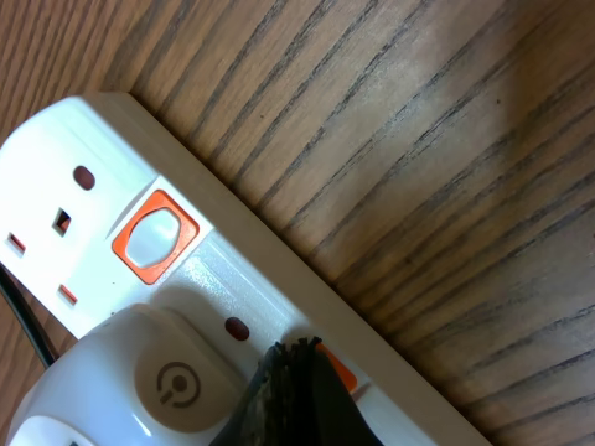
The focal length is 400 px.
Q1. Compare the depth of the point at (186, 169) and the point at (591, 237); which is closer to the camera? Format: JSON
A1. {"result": "point at (591, 237)"}

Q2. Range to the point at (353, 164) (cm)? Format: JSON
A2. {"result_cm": 9.9}

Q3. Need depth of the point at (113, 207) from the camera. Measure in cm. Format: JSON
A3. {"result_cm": 10.2}

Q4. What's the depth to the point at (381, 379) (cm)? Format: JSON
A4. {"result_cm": 10.0}

